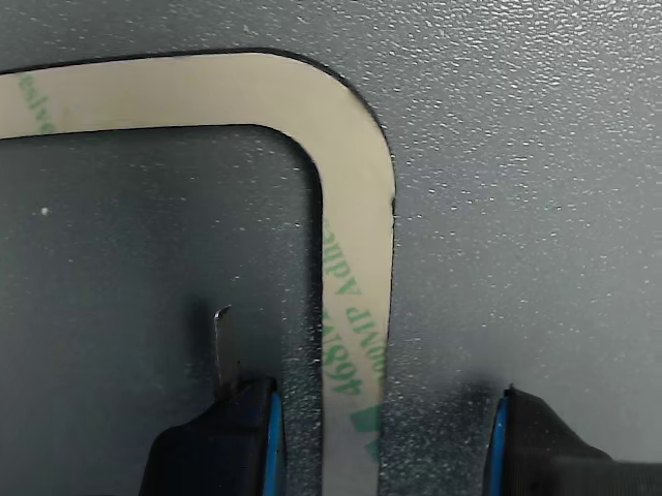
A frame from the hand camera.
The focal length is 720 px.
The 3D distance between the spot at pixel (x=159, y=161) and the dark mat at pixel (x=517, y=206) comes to 5.8 cm.
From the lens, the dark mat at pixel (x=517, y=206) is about 11.3 cm away.
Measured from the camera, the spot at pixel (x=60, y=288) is 12.1 cm away.
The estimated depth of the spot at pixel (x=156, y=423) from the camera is 13.5 cm.
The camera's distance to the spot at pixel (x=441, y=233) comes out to 11.5 cm.
